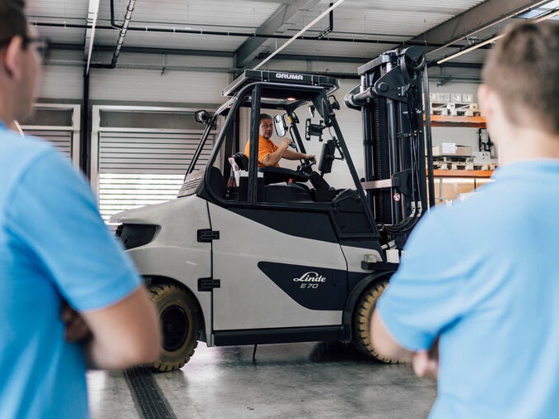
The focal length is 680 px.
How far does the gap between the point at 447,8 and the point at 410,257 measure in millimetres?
14695

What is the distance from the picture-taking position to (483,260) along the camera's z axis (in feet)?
3.85

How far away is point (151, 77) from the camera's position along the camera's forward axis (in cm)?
1653

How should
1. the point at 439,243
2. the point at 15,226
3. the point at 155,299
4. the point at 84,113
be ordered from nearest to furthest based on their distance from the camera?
the point at 15,226 < the point at 439,243 < the point at 155,299 < the point at 84,113

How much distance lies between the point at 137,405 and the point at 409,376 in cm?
252

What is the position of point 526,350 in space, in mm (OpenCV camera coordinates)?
(428, 245, 1196)

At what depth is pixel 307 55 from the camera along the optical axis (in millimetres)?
17539

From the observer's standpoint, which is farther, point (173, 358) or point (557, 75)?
point (173, 358)

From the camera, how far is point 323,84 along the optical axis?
6.61 m

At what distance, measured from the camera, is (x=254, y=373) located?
6.33 meters

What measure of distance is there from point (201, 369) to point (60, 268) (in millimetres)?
5672

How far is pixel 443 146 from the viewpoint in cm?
1455

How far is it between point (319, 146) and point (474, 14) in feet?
15.6

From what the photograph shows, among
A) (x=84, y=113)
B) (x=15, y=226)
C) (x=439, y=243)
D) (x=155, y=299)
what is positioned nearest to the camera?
(x=15, y=226)

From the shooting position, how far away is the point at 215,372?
6.37 metres

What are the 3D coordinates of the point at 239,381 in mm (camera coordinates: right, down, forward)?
(-352, 1516, 5987)

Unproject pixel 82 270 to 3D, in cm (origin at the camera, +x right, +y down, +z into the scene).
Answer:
(-30, 9, 102)

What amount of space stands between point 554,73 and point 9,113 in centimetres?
97

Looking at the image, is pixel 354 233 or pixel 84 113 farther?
pixel 84 113

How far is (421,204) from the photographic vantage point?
23.2ft

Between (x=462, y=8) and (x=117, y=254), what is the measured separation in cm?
1507

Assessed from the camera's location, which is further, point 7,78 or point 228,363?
point 228,363

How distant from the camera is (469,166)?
14.8m
